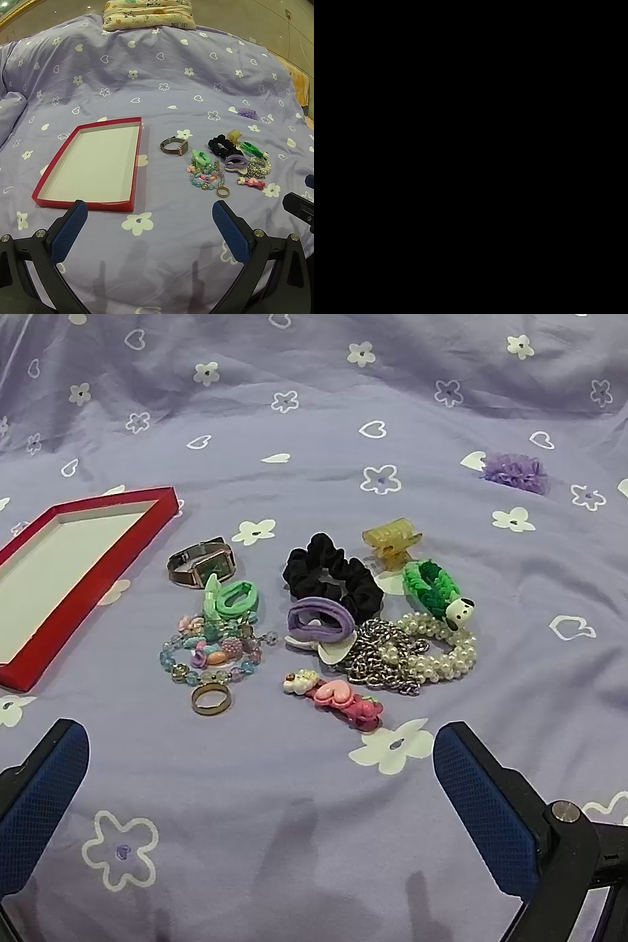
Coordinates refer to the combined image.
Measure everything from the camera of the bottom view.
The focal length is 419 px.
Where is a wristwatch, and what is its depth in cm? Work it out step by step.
Pixel: (201, 564)
Endpoints: (168, 576), (234, 553)
Span in the image = √((234 − 168)² + (576 − 553)²) = 70 px
Real span ≈ 6.1 cm
Depth = focal length × real span ÷ span in the image = 419 × 6.1 ÷ 70 = 36.5 cm
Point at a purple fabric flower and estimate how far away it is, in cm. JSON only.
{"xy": [514, 473], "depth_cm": 35.7}
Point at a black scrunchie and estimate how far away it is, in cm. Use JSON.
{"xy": [328, 571], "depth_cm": 30.8}
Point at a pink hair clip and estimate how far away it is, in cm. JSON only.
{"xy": [340, 696], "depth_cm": 21.7}
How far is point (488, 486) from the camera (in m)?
0.364
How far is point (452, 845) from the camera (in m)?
0.145
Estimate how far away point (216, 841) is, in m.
0.169
